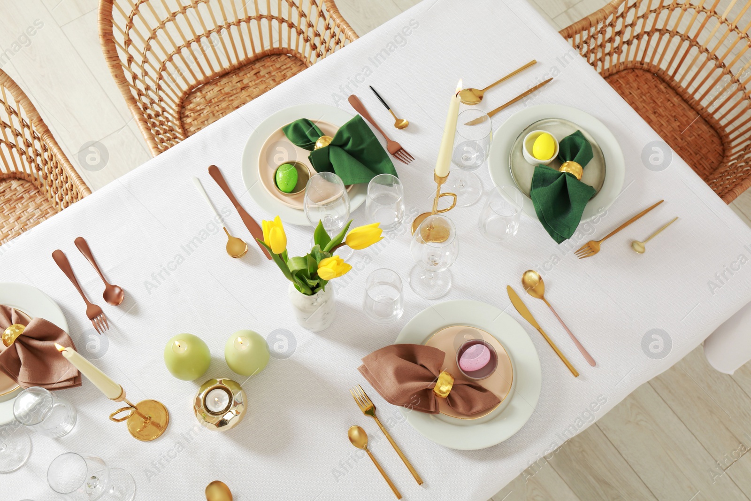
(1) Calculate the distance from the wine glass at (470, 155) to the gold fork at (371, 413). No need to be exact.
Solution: around 0.5 meters
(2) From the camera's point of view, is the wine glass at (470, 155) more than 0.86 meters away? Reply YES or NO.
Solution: YES
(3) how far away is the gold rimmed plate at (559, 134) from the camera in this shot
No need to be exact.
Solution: around 1.3 meters
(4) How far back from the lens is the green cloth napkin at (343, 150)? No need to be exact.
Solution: around 1.3 meters
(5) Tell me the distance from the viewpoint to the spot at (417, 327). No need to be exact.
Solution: around 1.2 meters
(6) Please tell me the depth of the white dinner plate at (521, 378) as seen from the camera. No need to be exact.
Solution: around 1.2 meters
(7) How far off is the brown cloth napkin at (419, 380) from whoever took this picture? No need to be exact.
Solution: around 1.2 meters
